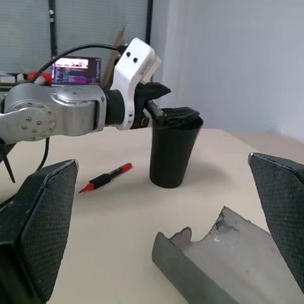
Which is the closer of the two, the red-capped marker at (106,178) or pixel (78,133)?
pixel (78,133)
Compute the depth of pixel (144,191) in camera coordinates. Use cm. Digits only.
41
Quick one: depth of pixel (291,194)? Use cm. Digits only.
8
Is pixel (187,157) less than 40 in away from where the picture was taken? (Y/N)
Y
